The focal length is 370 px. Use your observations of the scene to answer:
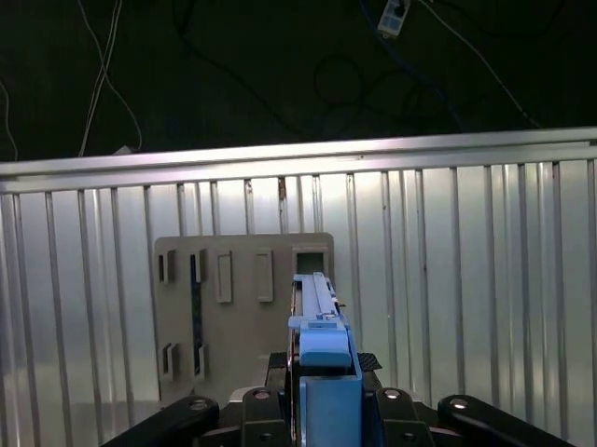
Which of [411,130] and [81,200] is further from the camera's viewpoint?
[411,130]

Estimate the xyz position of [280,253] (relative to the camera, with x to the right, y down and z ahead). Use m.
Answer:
(-0.018, 0.030, 0.425)

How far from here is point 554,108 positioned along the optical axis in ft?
4.086

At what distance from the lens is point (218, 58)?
125.5cm

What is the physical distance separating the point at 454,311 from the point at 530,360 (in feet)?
0.352

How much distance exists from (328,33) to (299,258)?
1087 millimetres

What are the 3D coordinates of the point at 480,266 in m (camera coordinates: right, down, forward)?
(0.215, 0.046, 0.430)

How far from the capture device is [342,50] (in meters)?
1.243

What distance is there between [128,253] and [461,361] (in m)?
0.414

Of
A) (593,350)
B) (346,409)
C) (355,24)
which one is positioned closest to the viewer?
(346,409)

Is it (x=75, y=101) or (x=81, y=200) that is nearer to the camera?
(x=81, y=200)

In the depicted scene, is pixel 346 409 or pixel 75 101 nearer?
pixel 346 409

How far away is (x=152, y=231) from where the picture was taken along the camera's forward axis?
1.436 feet

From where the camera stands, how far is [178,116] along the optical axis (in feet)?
4.163

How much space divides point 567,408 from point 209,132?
1173 millimetres

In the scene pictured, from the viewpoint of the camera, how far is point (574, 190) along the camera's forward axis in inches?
16.70

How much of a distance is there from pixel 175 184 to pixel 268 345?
0.216 m

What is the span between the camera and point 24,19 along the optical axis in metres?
1.266

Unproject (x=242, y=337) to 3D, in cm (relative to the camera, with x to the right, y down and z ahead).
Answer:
(-6.2, 12.8, 42.9)

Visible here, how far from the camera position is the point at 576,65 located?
1.240 metres

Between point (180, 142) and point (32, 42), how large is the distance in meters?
0.622

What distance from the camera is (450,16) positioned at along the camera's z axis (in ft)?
4.047

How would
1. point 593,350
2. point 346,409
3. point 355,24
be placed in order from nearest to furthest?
1. point 346,409
2. point 593,350
3. point 355,24
